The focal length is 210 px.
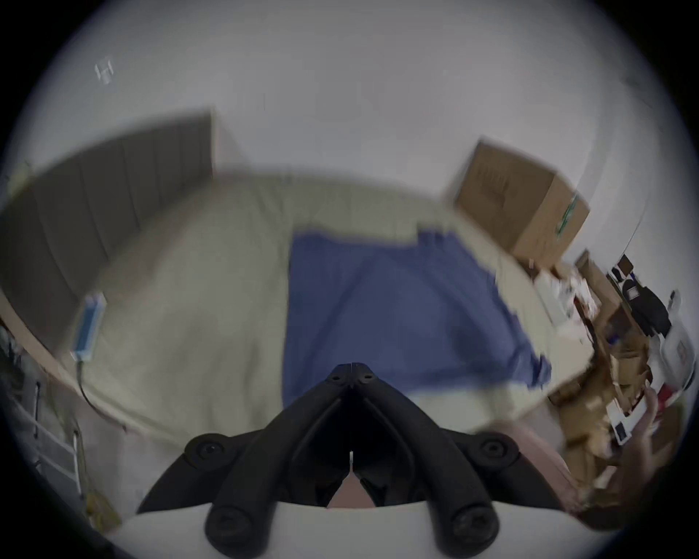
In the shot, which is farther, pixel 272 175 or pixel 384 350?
pixel 272 175

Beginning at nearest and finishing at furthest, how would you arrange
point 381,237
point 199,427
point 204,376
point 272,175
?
1. point 199,427
2. point 204,376
3. point 381,237
4. point 272,175

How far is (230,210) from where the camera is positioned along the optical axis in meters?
0.546

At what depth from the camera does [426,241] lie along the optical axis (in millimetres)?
608

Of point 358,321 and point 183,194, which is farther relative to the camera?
point 183,194

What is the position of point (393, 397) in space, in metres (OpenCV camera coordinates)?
(0.018, 0.048, 0.075)

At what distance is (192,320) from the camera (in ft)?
0.932

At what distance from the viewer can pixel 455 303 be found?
43.6 cm

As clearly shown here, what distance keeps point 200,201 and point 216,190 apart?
0.101m

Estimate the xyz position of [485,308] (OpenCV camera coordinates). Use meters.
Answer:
(0.340, 0.070, 0.448)

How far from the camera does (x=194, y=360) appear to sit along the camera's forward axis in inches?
9.51

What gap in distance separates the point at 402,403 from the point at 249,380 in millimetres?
257

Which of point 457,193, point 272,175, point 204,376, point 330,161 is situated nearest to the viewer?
point 204,376

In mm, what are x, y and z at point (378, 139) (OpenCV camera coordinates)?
(156, -758, 942)

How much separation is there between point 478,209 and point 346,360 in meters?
1.140

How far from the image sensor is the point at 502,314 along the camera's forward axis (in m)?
0.450

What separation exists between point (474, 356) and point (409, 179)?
1.104 m

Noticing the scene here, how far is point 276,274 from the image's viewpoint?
0.397m

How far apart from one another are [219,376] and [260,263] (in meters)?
0.244

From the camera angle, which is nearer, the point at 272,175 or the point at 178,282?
the point at 178,282

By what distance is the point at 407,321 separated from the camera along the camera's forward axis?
376mm

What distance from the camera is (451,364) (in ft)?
1.071

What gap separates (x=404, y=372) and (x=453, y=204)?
1075mm
